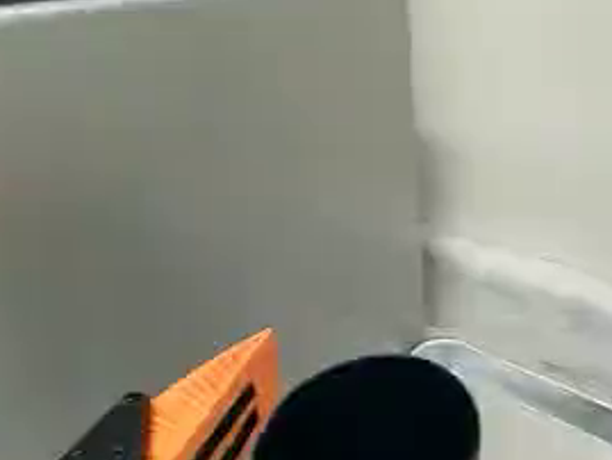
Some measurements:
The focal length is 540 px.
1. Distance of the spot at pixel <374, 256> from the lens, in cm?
About 38.5 cm.
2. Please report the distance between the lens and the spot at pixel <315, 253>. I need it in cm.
I'd estimate 34.4 cm.
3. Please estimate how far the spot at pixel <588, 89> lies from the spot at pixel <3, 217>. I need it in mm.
That's roughly 323 mm.
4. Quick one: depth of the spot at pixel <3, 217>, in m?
0.239 m.
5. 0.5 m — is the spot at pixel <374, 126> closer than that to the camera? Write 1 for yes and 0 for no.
1
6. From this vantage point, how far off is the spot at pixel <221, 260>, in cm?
I'd estimate 30.2 cm.
